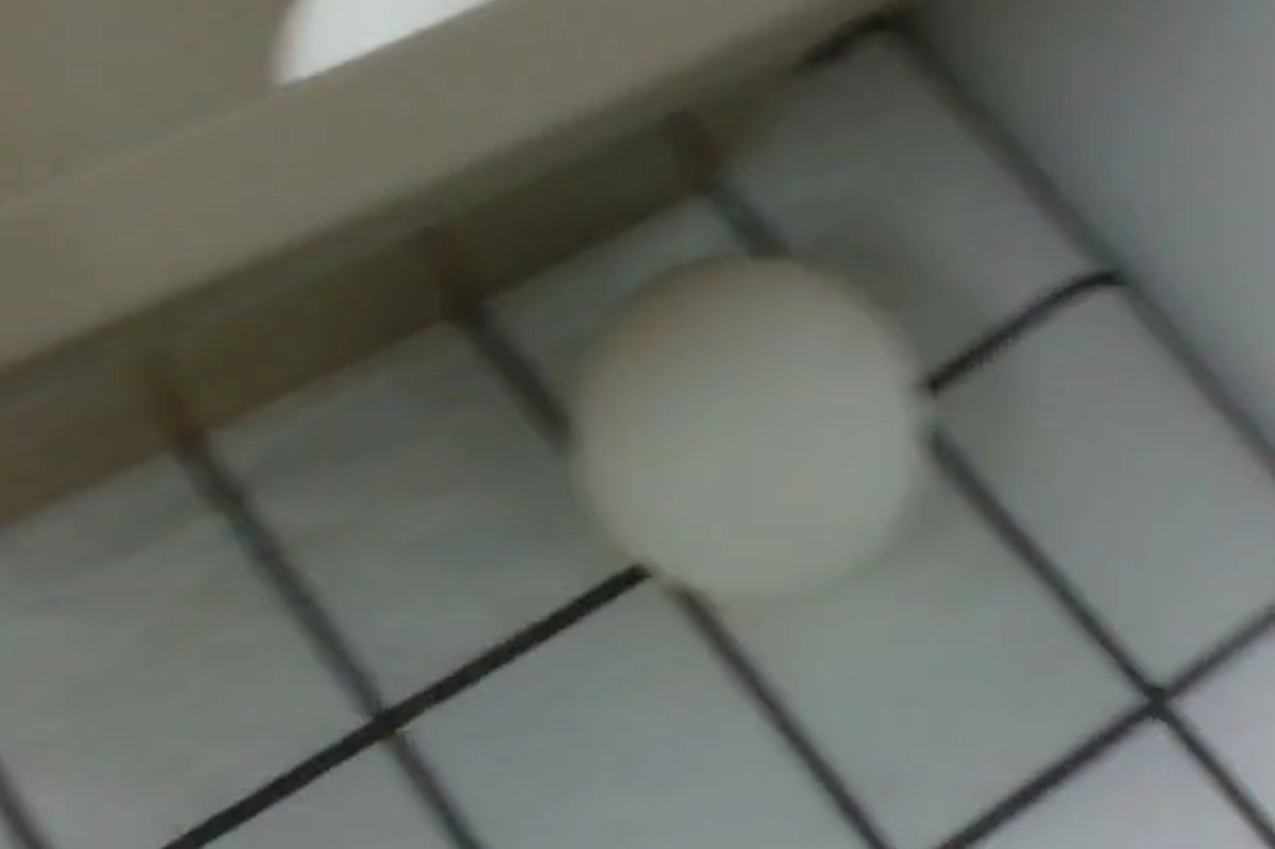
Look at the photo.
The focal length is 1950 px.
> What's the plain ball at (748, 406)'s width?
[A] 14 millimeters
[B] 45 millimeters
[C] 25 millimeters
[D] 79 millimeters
[B] 45 millimeters
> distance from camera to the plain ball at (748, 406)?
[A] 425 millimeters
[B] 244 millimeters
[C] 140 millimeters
[B] 244 millimeters
